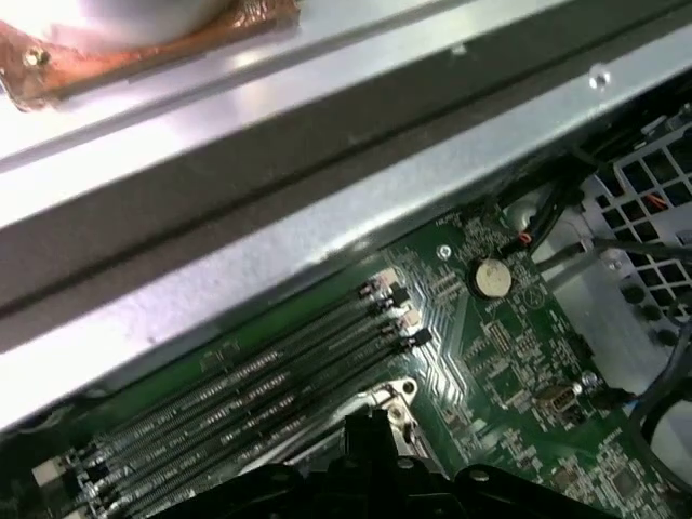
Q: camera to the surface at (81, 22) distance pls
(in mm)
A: 201 millimeters.
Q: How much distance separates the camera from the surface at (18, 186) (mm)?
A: 202 millimeters.
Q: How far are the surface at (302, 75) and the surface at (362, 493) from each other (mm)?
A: 223 millimeters.
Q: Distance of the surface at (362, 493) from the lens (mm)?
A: 93 millimeters.
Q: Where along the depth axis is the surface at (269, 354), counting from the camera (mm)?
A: 189 millimeters.
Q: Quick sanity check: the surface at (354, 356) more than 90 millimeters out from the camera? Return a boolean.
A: True
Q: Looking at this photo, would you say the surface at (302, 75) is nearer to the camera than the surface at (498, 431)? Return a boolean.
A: False
